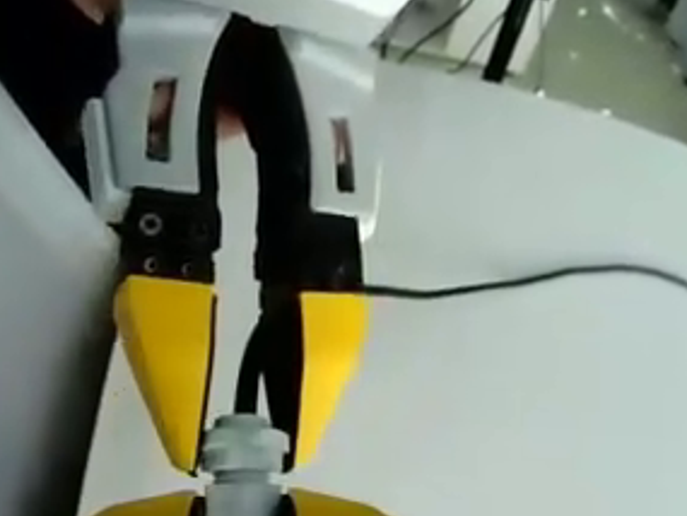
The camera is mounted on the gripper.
Looking through the camera, the surface at [471, 244] is about 42.9 centimetres away.
Comparing the surface at [169, 319] with the surface at [647, 338], the object at greater depth is the surface at [647, 338].
Weighing the surface at [186, 133] against the surface at [582, 466] for camera distance, the nearer is the surface at [186, 133].
Relative to the camera, the surface at [456, 321] sits at a depth of 38.0 centimetres.
Along the camera's viewing axis, the surface at [451, 466] is 31.4 centimetres out.
The straight-line distance between the surface at [451, 466] and the surface at [582, 466] is 11.2 centimetres.
Taking depth into account, the surface at [471, 244] and the surface at [456, 321] are 8.0 centimetres apart.
